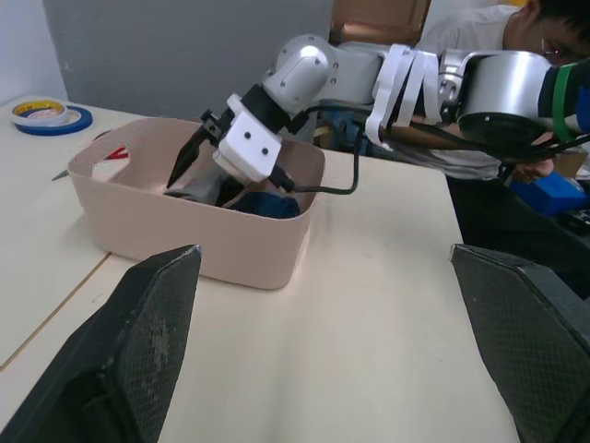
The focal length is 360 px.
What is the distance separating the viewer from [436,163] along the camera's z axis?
1002 millimetres

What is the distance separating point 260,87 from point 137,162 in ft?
0.654

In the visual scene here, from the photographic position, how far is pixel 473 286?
90 mm

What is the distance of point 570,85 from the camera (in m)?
0.268

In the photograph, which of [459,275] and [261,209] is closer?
[459,275]

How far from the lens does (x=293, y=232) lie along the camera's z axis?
0.302 m

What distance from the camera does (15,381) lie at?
0.880 ft

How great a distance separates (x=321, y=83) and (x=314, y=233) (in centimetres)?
19.1

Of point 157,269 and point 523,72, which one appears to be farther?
point 523,72

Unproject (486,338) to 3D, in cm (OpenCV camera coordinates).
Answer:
(4.4, 2.7, 8.3)

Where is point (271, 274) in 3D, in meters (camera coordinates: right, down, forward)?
(-0.022, 0.049, 0.336)

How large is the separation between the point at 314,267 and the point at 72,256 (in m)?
0.258

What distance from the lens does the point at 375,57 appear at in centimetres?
30.8

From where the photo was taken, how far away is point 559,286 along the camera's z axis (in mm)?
67

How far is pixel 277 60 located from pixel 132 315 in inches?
11.56

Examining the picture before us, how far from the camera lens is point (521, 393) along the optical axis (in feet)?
0.230

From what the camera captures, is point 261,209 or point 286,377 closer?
point 286,377

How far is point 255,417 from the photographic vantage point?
0.855ft

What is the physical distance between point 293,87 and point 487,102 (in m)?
0.157

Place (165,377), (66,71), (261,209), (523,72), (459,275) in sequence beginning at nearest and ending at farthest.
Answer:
(165,377)
(459,275)
(523,72)
(261,209)
(66,71)

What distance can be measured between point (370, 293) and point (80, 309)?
0.900 ft

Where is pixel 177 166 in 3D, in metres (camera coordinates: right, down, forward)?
(-0.120, -0.055, 0.368)

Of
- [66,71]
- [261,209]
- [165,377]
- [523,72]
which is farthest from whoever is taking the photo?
[66,71]
